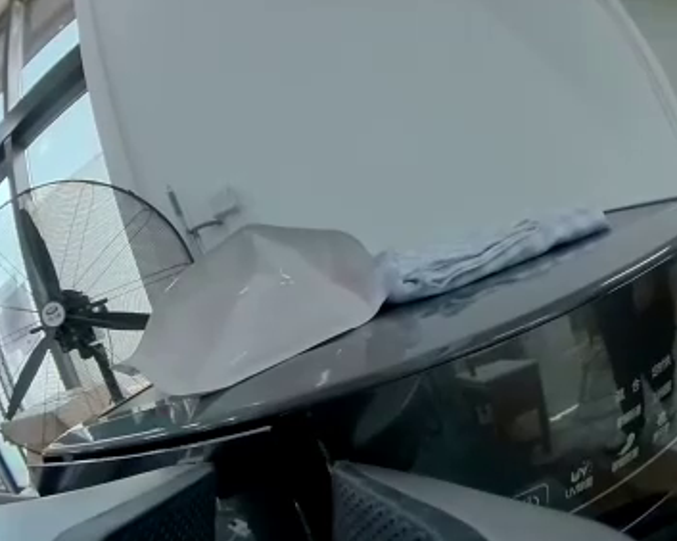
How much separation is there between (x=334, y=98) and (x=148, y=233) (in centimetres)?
67.6

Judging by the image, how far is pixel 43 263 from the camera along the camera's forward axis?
517mm

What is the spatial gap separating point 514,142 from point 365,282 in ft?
3.054

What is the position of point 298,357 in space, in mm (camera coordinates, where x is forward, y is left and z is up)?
(138, 19, -43)

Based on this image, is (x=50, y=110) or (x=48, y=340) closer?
(x=48, y=340)

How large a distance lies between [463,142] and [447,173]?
113mm

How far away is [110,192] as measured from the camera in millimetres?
680

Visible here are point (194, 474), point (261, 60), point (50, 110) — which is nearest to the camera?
point (194, 474)

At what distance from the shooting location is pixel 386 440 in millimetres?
95

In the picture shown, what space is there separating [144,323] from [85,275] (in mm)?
263

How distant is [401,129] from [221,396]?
0.909 m

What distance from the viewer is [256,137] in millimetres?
842

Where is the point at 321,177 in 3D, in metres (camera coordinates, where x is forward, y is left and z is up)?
(0.844, 0.045, 0.270)

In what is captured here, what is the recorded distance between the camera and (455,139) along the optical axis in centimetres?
85.4

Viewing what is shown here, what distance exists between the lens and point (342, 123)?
0.847m

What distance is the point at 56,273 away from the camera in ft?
1.779

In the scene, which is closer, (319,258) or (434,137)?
(319,258)

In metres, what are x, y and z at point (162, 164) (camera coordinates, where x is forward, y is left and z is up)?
(0.832, 0.556, 0.371)

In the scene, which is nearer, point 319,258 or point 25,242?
point 319,258

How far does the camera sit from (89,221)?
0.672 m

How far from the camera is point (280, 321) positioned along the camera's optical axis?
16.9cm

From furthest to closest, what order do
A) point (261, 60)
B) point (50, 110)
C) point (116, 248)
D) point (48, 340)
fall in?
point (50, 110) > point (261, 60) > point (116, 248) > point (48, 340)

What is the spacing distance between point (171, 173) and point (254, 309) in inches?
35.08
